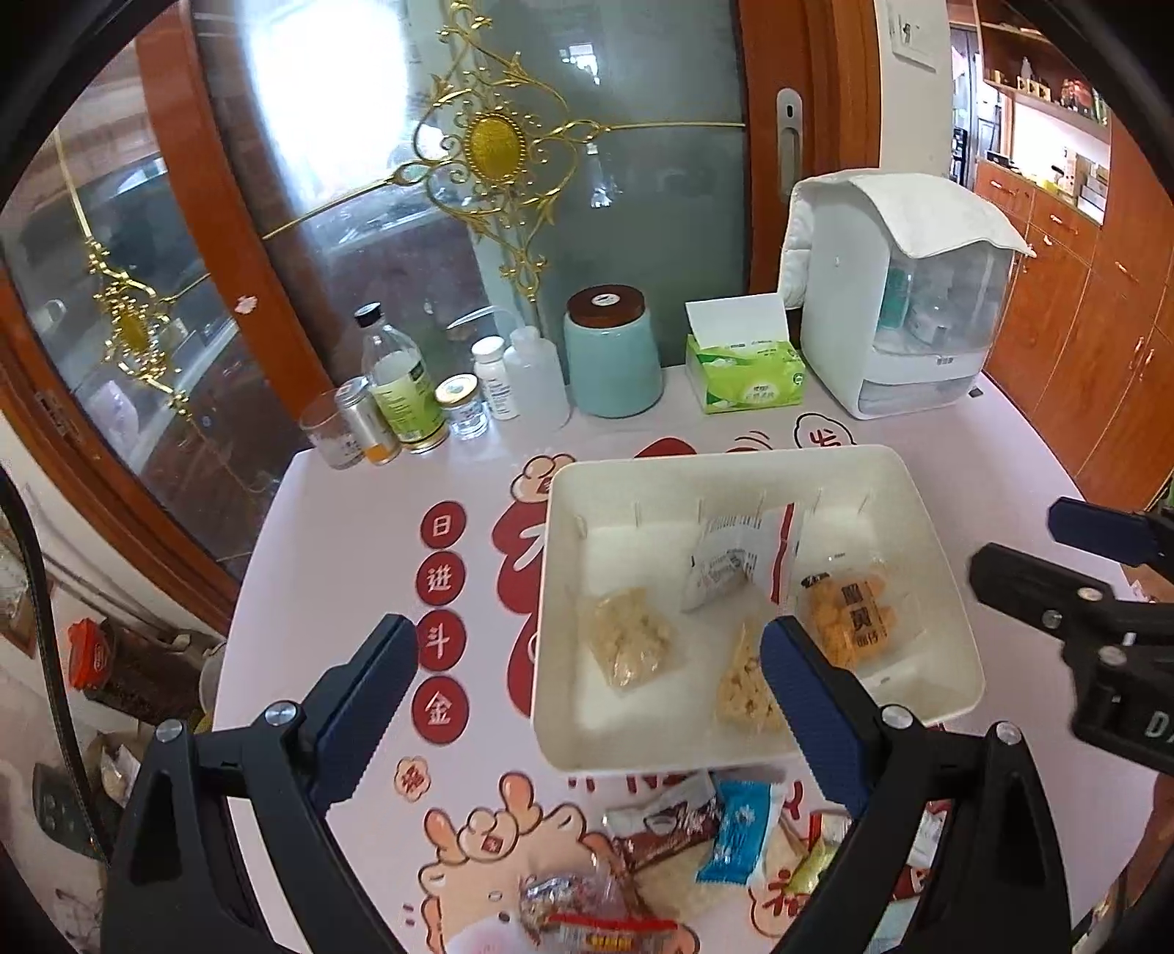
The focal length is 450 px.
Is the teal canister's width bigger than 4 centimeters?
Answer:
yep
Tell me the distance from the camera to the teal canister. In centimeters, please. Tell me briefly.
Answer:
47.2 centimeters.
